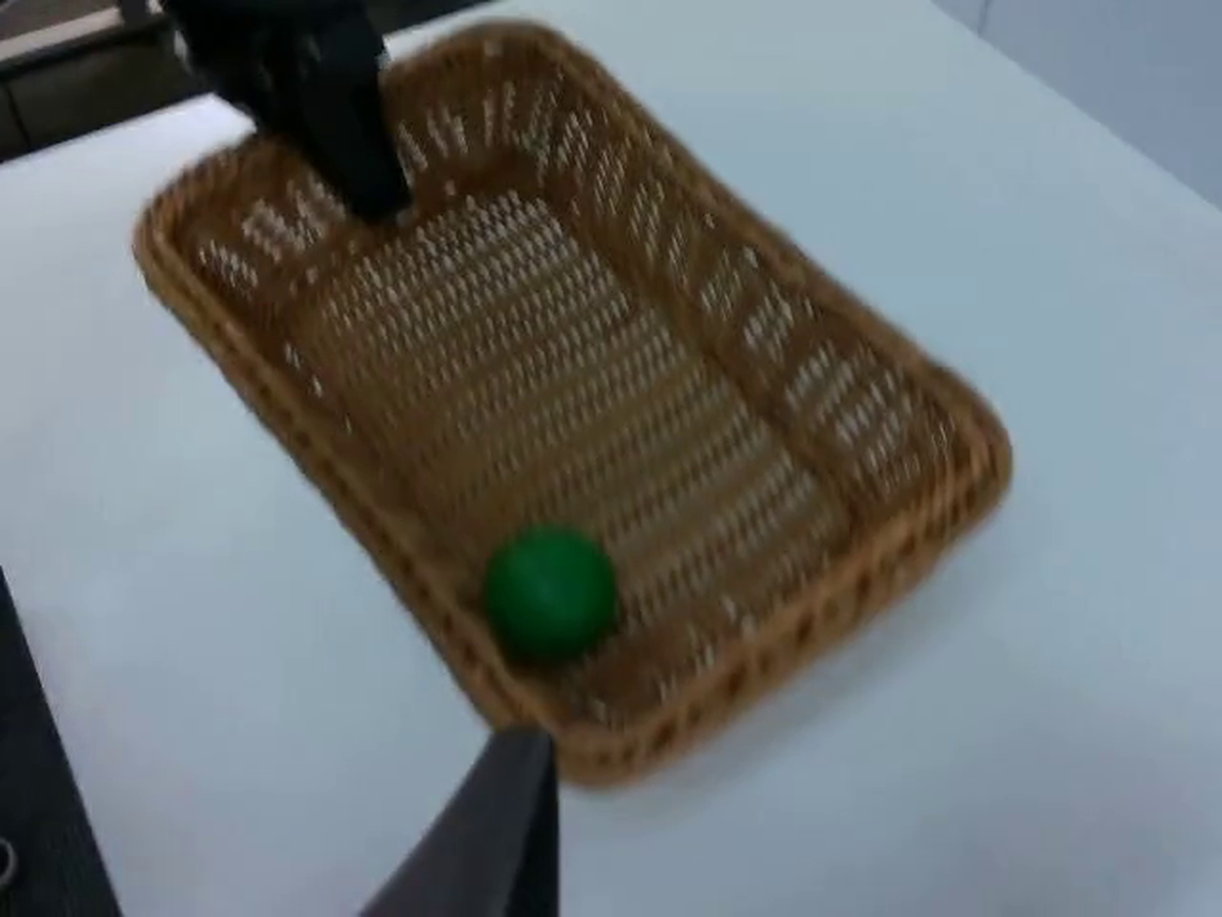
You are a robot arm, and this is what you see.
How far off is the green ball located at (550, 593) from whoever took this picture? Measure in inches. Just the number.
18.0
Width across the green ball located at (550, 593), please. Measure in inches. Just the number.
2.1
